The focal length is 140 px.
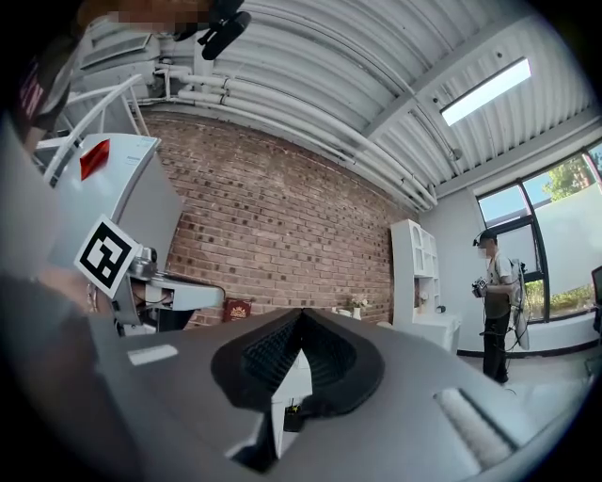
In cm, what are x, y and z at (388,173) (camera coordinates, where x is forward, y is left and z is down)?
(158.6, -109.3, -82.4)

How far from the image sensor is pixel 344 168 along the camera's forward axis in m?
1.67

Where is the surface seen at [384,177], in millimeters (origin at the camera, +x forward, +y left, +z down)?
(1752, -1121, -842)

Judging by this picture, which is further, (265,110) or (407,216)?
(407,216)

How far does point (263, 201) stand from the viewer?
3.582ft

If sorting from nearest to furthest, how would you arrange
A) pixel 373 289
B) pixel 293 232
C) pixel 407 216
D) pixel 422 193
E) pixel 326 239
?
1. pixel 293 232
2. pixel 326 239
3. pixel 373 289
4. pixel 422 193
5. pixel 407 216

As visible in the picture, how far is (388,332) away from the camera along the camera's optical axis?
0.07 m

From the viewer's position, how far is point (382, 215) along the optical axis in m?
1.76

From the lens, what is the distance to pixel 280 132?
131.3cm

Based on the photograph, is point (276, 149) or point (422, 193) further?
point (422, 193)

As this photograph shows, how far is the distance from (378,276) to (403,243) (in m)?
0.49

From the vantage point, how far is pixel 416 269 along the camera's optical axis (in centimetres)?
129.0

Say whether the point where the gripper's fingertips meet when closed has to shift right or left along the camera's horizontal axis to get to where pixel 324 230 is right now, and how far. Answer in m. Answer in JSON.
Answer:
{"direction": "right", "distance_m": 0.186}

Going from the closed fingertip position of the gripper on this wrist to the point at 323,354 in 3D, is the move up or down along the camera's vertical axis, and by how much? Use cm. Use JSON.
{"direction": "down", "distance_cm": 2.3}

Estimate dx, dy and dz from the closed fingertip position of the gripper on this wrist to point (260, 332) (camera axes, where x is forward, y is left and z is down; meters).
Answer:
(-0.039, 0.017, -0.001)

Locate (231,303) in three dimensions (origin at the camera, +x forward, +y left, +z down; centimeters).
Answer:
(77.7, 44.8, 41.0)

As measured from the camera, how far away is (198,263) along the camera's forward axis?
78.7cm

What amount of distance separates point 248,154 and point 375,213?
159.4 centimetres

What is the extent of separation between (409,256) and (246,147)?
6.578ft

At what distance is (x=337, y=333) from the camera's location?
0.07 metres

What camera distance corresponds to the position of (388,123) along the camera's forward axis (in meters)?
1.13

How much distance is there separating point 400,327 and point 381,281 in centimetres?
53.8

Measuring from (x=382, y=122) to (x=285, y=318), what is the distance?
6.114ft

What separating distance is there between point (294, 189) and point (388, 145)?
4.913ft

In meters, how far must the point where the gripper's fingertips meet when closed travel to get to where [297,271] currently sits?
0.98

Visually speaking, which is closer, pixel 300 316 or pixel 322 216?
pixel 300 316

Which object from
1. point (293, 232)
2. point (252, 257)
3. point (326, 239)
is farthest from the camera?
point (326, 239)
